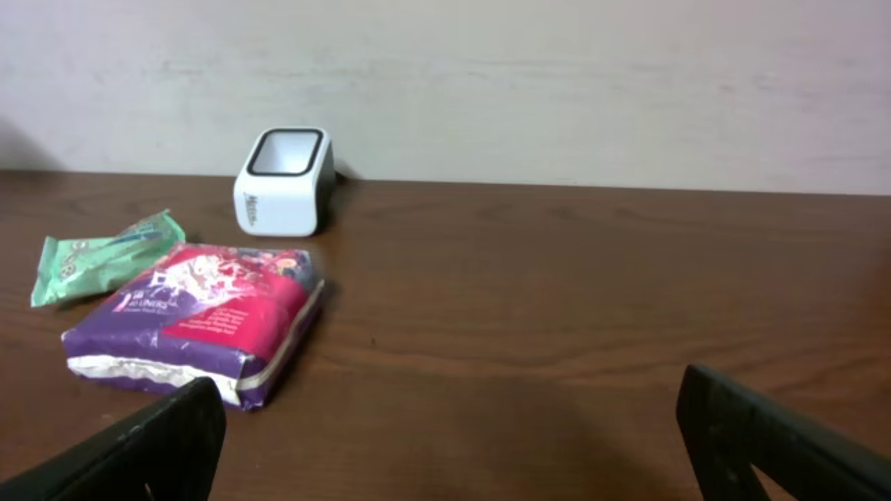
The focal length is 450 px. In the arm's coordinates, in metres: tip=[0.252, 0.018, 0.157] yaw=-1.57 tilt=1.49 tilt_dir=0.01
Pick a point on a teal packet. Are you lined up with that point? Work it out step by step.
Teal packet: pixel (88, 265)
Spot straight below the gripper: below the picture
Offset right in the picture ~ -0.308 m
Offset up in the picture ~ 0.259 m
Picture right, in the arm's axes = (cos(yaw), sin(yaw)) = (cos(-1.57), sin(-1.57)) = (0.001, -1.000)
Picture up, in the arm's axes = (-sin(yaw), cos(yaw)) = (1.000, 0.001)
Move = offset right * picture right + offset up * picture up = -0.308 * (0.001, -1.000) + 0.259 * (1.000, 0.001) = (0.259, 0.308) m
Target = tip + move = (0.252, 0.018) + (0.259, 0.308) = (0.511, 0.326) m
Distance to move = sqrt(0.259**2 + 0.308**2) = 0.402 m
Lined up (within 0.02 m)? 0.402 >= 0.02, so no
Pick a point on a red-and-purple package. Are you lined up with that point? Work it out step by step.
Red-and-purple package: pixel (209, 317)
Spot straight below the gripper: below the picture
Offset right in the picture ~ -0.153 m
Offset up in the picture ~ 0.163 m
Picture right, in the arm's axes = (cos(yaw), sin(yaw)) = (cos(-1.57), sin(-1.57)) = (0.001, -1.000)
Picture up, in the arm's axes = (-sin(yaw), cos(yaw)) = (1.000, 0.001)
Move = offset right * picture right + offset up * picture up = -0.153 * (0.001, -1.000) + 0.163 * (1.000, 0.001) = (0.163, 0.153) m
Target = tip + move = (0.252, 0.018) + (0.163, 0.153) = (0.415, 0.171) m
Distance to move = sqrt(0.163**2 + 0.153**2) = 0.224 m
Lined up (within 0.02 m)? 0.224 >= 0.02, so no
